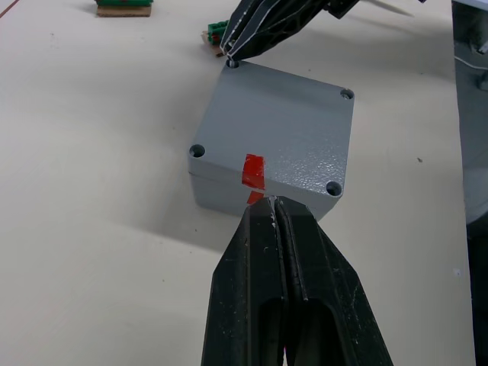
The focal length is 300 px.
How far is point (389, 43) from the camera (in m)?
0.282
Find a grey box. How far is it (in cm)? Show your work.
Location: (290, 120)
Edges: (199, 128), (346, 164)
Size in the image = √((346 - 199)² + (164 - 128)²) = 151 px
Actual size ≈ 7.2 cm
Distance = focal length × actual size / size in the image = 300 × 7.2 / 151 = 14.3 cm
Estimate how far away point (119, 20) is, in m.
0.254
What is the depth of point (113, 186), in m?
0.184
